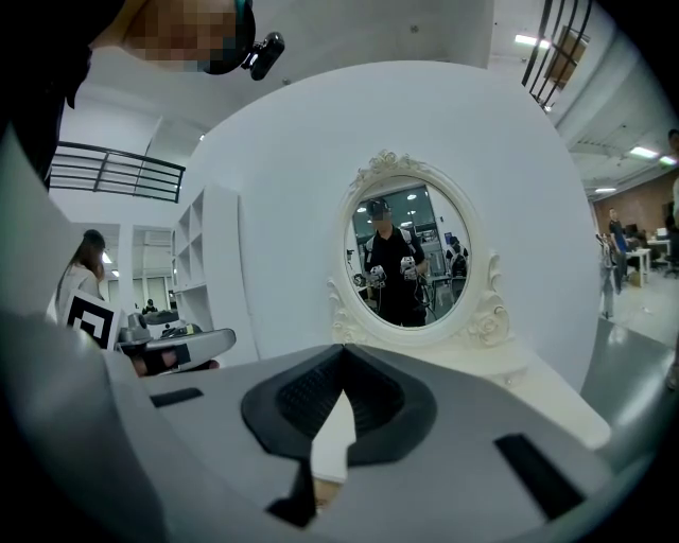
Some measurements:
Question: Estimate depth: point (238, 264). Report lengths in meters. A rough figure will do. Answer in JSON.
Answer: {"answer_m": 0.93}

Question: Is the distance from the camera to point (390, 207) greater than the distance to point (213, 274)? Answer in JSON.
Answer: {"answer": false}

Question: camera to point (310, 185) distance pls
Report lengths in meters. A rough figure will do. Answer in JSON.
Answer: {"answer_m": 0.73}

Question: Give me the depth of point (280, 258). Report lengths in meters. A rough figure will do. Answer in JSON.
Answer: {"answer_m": 0.81}

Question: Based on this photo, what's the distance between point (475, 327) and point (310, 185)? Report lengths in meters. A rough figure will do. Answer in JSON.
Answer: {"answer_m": 0.91}

